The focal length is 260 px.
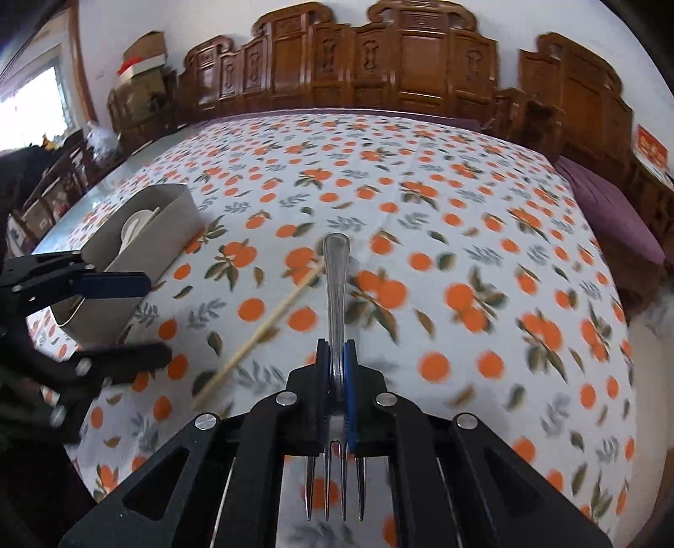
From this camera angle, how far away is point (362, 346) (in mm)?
166

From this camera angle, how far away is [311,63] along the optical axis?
97.8cm

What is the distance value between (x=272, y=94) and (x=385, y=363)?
5.089ft

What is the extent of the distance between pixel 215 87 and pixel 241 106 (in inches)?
12.19

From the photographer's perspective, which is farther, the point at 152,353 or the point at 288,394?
the point at 152,353

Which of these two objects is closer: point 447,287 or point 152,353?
point 152,353

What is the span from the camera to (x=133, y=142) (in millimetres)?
1215

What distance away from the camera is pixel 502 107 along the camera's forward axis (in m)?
0.554

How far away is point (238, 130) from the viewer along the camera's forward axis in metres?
0.567

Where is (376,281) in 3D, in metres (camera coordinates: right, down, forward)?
(0.032, -0.002, 0.200)

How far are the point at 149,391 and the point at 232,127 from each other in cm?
72.6

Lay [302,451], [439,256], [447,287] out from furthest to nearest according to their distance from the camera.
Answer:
[439,256]
[447,287]
[302,451]

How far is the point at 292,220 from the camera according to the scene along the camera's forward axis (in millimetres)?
260

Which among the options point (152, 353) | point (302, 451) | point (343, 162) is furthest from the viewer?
point (343, 162)

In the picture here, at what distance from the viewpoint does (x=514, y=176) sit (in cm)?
31.6

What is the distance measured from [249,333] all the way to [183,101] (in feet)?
7.161

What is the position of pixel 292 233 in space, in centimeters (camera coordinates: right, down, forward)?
(-4.2, -4.9, 24.6)

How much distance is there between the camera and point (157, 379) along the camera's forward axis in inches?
6.07

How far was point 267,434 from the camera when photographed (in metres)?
0.062

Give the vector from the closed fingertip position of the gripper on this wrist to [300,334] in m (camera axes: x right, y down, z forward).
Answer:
(-0.025, -0.002, 0.046)

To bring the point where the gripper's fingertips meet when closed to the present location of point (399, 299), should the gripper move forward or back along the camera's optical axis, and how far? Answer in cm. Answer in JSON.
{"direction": "forward", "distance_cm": 5.8}

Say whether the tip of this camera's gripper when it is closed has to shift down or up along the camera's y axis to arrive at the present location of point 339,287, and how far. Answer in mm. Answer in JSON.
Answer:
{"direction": "up", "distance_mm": 35}

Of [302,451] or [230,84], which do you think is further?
[230,84]

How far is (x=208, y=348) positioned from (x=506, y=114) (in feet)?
2.907

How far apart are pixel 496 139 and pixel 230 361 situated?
2.137 ft

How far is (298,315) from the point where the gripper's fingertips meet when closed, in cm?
6.4

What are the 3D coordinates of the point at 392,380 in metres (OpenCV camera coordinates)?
(0.035, 0.058, 0.149)
